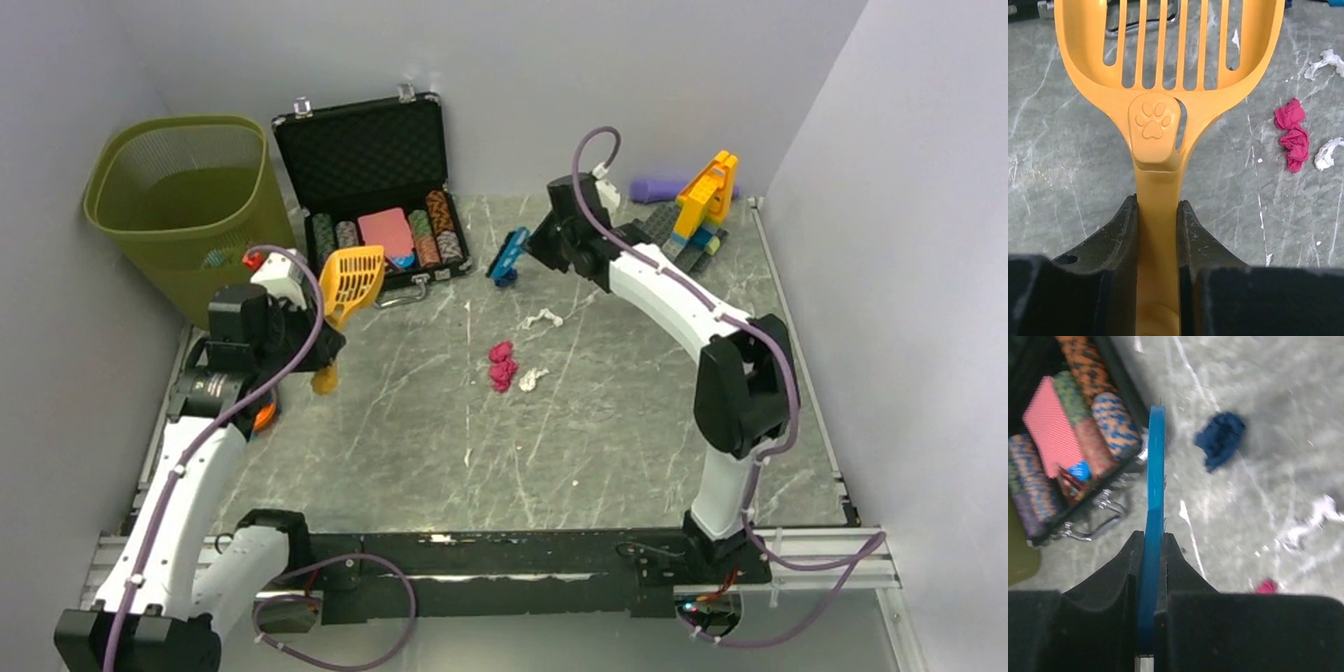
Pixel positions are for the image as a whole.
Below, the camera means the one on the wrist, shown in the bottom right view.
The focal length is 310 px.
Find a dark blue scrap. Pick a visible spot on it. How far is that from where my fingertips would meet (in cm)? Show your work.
Where the fingertips would meet: pixel (1154, 538), depth ~ 14.9 cm
Dark blue scrap: pixel (1221, 437), depth ~ 28.7 cm
Forward = object depth - fingertip depth = 28.7 - 14.9 = 13.8 cm
Right of the fingertips ~ 5.6 cm
Down from the fingertips ~ -7.6 cm
Distance = sqrt(forward**2 + right**2 + down**2) = sqrt(13.8**2 + 5.6**2 + (-7.6)**2) = 16.7 cm
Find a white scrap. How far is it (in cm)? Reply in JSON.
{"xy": [1328, 517], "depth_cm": 25.7}
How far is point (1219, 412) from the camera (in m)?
0.302
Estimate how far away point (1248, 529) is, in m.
0.302
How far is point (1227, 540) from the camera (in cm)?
31.8
